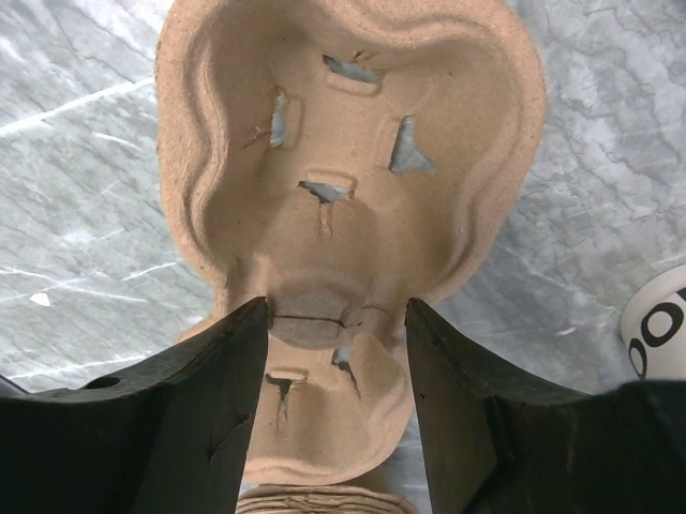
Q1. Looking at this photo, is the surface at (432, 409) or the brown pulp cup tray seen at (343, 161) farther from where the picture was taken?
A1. The brown pulp cup tray seen at (343, 161)

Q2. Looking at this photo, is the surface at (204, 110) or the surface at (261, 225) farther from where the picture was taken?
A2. The surface at (261, 225)

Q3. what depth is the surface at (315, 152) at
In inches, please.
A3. Approx. 6.1 in

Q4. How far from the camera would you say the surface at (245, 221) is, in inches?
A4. Approx. 5.7 in

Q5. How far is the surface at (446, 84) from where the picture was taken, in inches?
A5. Approx. 5.0 in

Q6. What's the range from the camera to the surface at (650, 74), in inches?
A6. Approx. 5.7 in

